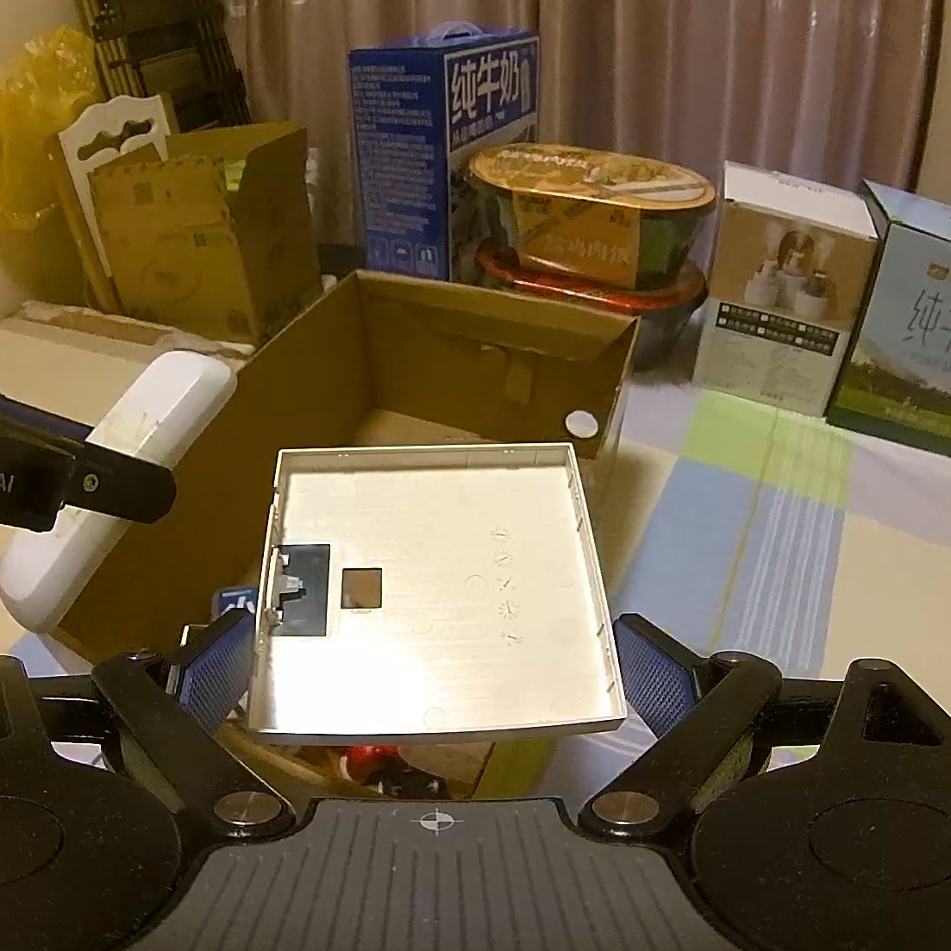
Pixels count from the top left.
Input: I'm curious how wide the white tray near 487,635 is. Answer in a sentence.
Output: For the white tray near 487,635, the width is 8.1cm.
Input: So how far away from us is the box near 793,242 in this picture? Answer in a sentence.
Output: From the lens, the box near 793,242 is about 42.6cm away.
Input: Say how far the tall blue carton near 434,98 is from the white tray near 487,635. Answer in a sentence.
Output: The segment joining the tall blue carton near 434,98 and the white tray near 487,635 has a length of 45.8cm.
